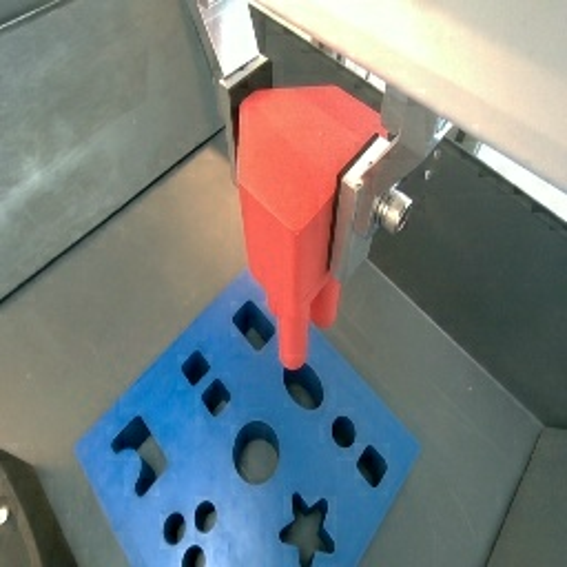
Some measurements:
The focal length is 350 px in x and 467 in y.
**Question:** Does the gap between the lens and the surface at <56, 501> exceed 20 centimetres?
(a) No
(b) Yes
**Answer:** b

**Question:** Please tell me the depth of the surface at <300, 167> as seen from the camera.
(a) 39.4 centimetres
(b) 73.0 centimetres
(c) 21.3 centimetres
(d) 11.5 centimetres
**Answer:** d

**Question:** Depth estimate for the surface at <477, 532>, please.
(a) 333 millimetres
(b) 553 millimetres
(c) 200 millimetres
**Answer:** a

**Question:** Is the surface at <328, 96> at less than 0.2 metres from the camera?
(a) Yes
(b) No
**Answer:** a

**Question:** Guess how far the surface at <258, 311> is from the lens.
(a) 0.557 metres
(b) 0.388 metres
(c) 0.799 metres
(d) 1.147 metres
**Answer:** b

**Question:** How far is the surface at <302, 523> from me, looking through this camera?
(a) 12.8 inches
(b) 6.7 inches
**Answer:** a

